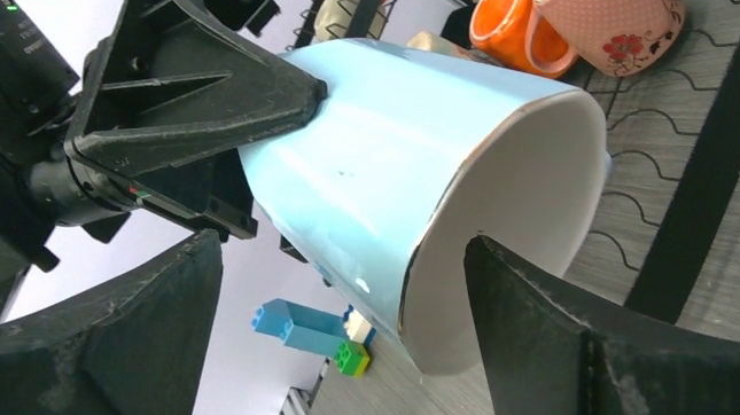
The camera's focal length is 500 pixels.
- Sweeping your eyes left to right across the picture, which one do you see second, the blue mug at pixel (x=448, y=150) or the pink mug at pixel (x=606, y=2)?
- the pink mug
- If this image were rotated 180 degrees, which side of the orange mug at pixel (x=511, y=33) would the gripper be on, right or left?
- right
- If this image is rotated 90 degrees counterclockwise, would the pink mug at pixel (x=606, y=2) end up below or above the gripper?
- above
- If the two objects were slid sideways until they lined up along the camera's line of sight, which would block the other from view, the orange mug at pixel (x=511, y=33) or the blue mug at pixel (x=448, y=150)?
- the blue mug
- In photo terms, if a rope tied to the orange mug at pixel (x=511, y=33) is pulled rightwards, does the orange mug at pixel (x=511, y=33) move away from the centre or toward the centre?
- away from the centre
- If a flash went off at the camera, which object would its light reach first, the blue mug at pixel (x=448, y=150) or the orange mug at pixel (x=511, y=33)?
- the blue mug
